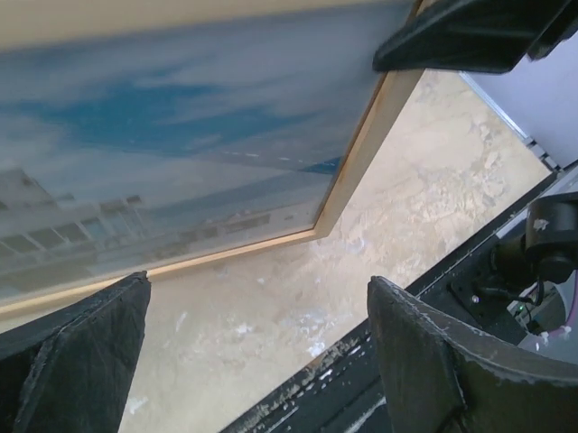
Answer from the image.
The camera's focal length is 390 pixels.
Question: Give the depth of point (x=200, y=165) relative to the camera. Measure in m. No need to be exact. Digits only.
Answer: 0.25

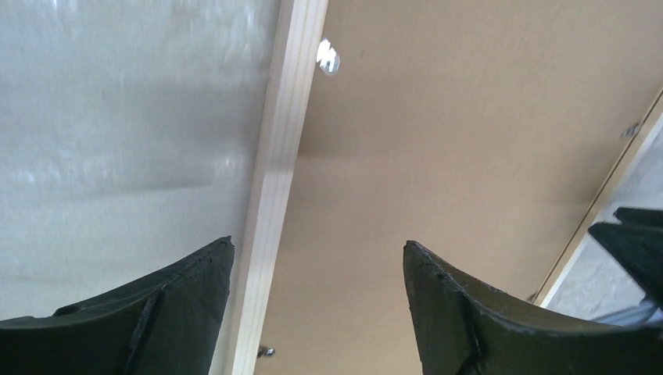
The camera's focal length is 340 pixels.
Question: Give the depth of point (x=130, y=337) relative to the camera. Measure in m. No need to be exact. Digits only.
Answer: 0.07

